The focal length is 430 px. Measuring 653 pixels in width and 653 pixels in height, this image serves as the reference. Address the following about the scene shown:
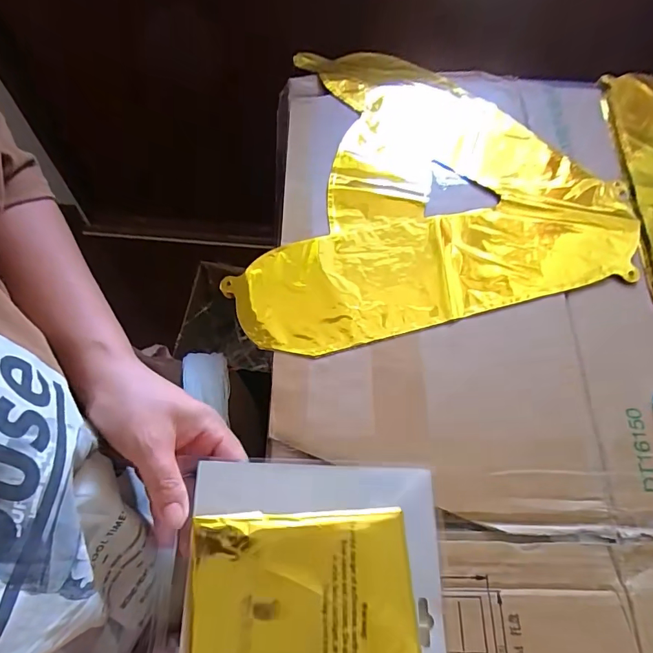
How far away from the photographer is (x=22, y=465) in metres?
0.190

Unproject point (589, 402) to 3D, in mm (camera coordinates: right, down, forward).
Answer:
(210, 62, 352)

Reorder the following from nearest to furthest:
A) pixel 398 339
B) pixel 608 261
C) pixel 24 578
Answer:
pixel 24 578 → pixel 398 339 → pixel 608 261

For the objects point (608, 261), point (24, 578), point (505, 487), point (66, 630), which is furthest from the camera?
point (608, 261)

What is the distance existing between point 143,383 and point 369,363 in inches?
6.72

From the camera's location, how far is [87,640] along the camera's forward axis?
27.7 cm

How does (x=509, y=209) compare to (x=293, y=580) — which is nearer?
(x=293, y=580)

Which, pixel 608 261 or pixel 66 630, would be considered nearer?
pixel 66 630

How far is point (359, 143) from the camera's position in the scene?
0.476 m

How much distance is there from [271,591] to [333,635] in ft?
0.149

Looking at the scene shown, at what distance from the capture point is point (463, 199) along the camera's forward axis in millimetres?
440

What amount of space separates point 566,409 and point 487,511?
0.108m

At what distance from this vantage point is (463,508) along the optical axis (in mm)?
305

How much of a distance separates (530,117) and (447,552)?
0.458 meters

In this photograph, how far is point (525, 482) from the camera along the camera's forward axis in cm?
31.6

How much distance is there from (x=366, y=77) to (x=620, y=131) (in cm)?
28.2

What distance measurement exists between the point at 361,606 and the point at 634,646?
181 mm

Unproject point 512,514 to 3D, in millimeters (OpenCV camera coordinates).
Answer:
(133, 135, 305)

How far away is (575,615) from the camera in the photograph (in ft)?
0.911

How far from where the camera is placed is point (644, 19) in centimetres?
82.1

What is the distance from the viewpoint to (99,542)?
26.9 cm

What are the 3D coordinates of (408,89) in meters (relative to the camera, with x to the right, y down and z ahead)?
(0.092, -0.265, 0.522)

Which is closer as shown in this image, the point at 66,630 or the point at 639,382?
the point at 66,630
